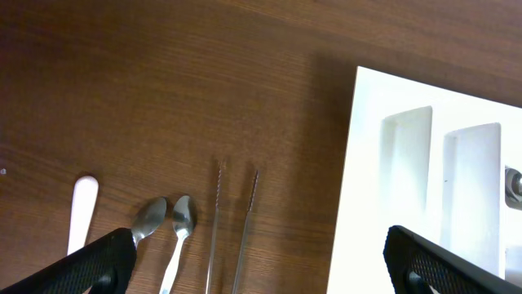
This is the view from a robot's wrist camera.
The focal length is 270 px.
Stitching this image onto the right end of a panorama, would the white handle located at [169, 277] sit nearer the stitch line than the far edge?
yes

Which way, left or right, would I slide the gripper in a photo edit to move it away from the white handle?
right

